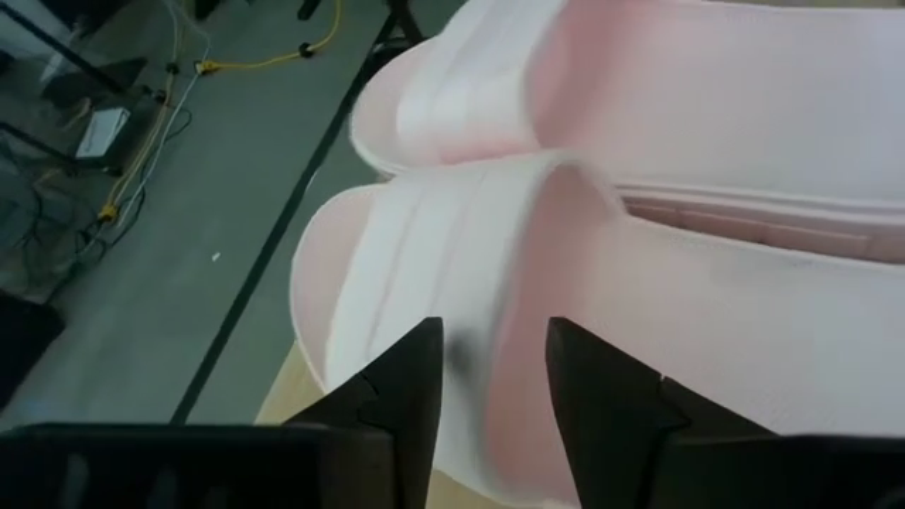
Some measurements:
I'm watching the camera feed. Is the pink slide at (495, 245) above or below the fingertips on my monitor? Above.
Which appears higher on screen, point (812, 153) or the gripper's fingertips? Point (812, 153).
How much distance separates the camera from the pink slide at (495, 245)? ~11.1 centimetres.
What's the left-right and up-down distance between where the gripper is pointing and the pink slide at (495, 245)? Left 0.1 centimetres / up 2.1 centimetres.
